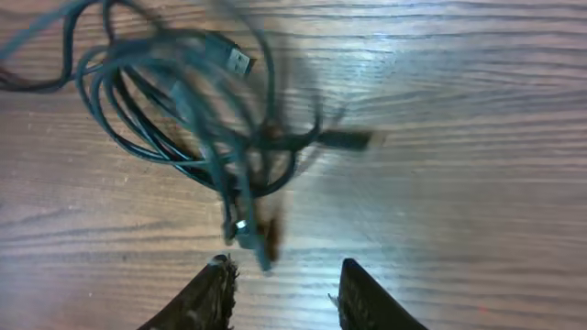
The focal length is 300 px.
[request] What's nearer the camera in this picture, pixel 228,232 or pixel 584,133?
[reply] Pixel 584,133.
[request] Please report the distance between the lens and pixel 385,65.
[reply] Around 6.2 in.
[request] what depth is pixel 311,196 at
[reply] Around 7.3 in.
